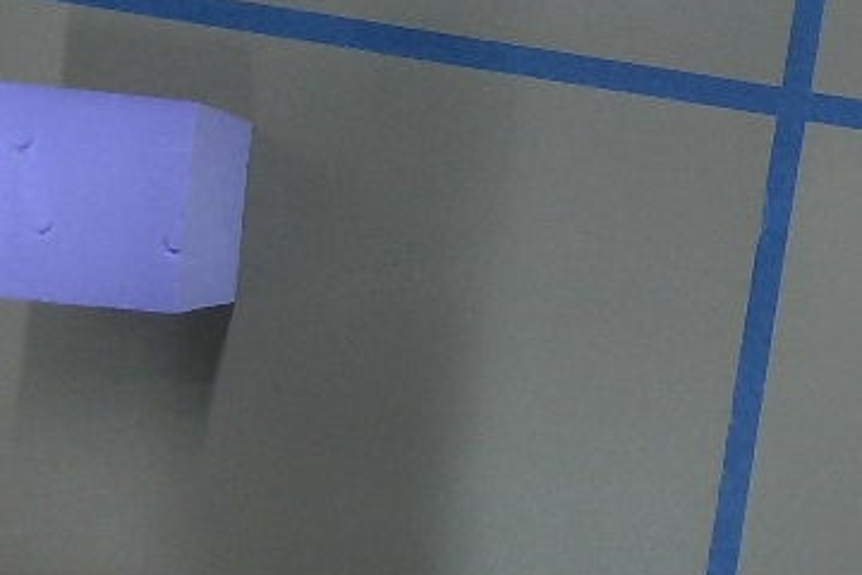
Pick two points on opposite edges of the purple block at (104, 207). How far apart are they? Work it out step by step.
True size: about 6.0 cm
Edge pixels: (95, 306), (116, 94)
Size in pixels = sqrt((116 - 95)^2 + (306 - 94)^2) = 213 px
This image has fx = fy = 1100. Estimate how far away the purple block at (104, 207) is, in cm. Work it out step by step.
Distance = focal length * true size / size in pixels = 1100 * 6.0 / 213 = 31.0 cm
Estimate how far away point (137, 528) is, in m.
0.367
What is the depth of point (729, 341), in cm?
37.4
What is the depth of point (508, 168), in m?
0.374
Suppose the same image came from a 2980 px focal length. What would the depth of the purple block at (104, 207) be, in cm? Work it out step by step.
Distance = focal length * true size / size in pixels = 2980 * 6.0 / 213 = 83.9 cm
